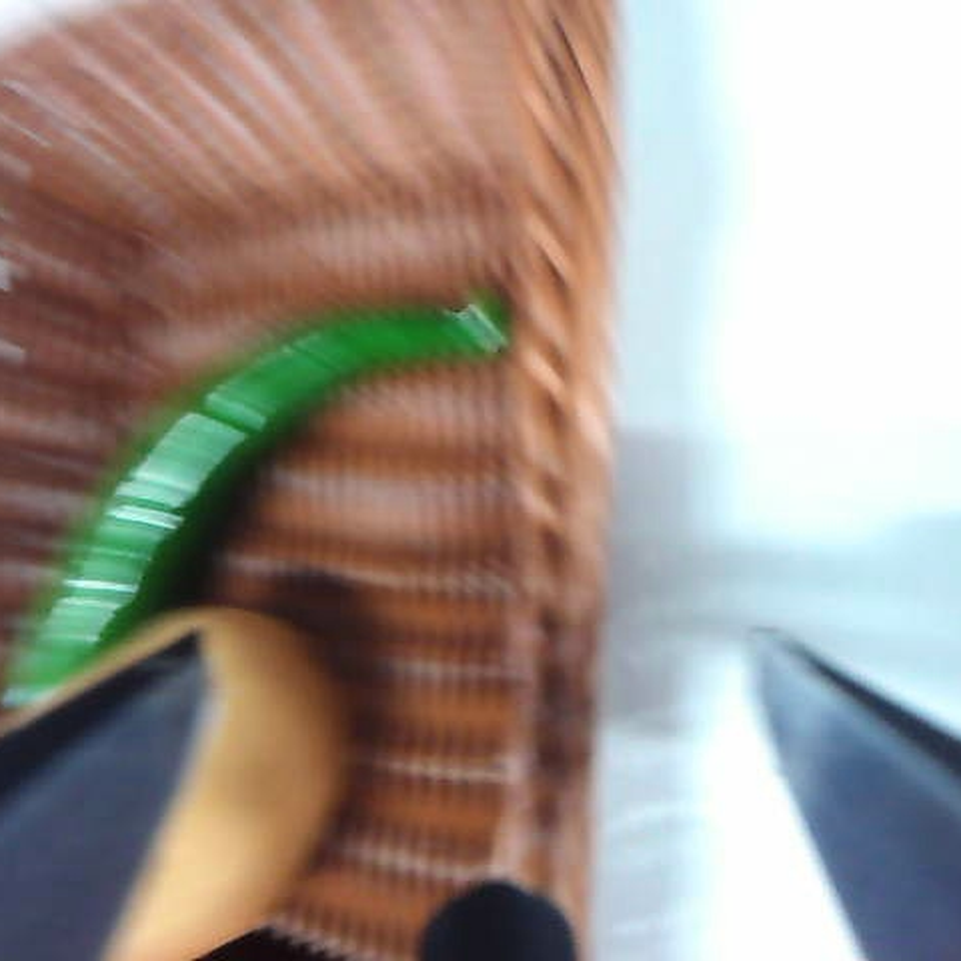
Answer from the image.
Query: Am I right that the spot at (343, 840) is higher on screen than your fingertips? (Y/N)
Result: N.
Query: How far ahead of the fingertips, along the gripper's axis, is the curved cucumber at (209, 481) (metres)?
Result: The curved cucumber at (209, 481): 0.106 metres.
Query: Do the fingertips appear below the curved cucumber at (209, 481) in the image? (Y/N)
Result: Y.
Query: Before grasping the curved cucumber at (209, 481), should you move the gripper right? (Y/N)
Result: N
